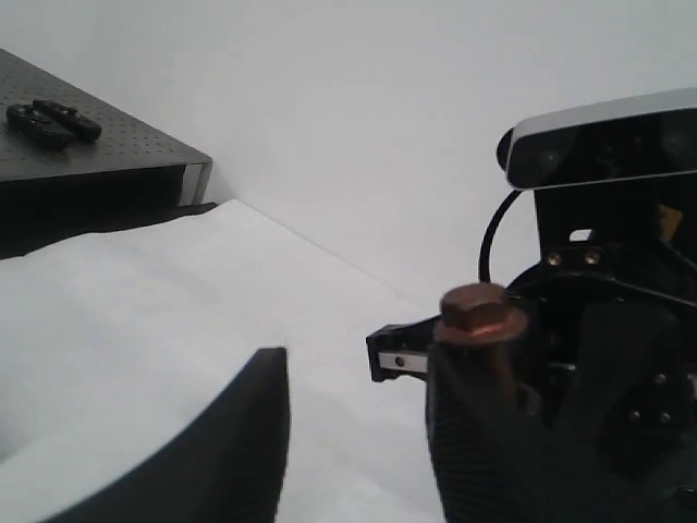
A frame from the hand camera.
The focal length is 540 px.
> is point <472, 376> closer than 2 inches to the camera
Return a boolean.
False
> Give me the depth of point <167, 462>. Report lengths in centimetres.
7.4 centimetres, roughly.
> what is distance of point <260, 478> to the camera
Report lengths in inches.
3.5 inches from the camera.
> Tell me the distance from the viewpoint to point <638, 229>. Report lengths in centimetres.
It's about 18.7 centimetres away.
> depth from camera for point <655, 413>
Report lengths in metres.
Somewhere near 0.147 metres.
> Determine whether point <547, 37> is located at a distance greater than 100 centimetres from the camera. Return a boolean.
False
